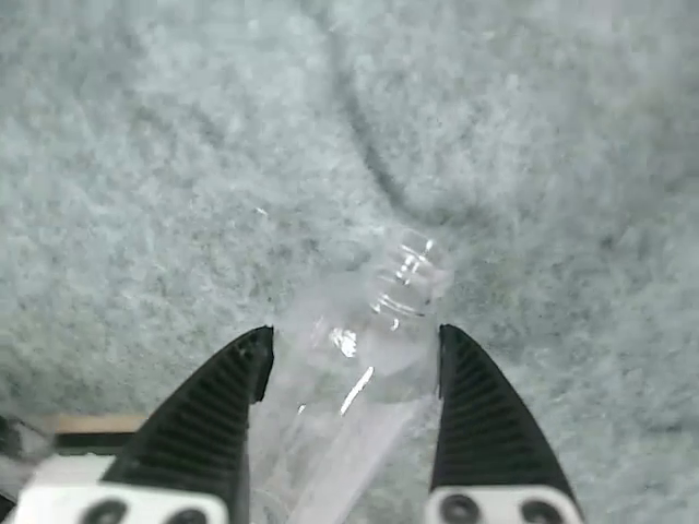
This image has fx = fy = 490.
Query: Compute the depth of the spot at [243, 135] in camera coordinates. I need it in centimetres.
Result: 12.7 centimetres
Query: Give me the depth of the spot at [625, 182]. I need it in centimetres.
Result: 12.8 centimetres
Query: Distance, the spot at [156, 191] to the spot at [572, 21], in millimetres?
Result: 112 millimetres
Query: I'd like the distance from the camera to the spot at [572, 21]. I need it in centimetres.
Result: 11.2 centimetres
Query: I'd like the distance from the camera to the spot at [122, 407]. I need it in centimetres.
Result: 17.2 centimetres
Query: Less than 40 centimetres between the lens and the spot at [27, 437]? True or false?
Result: True
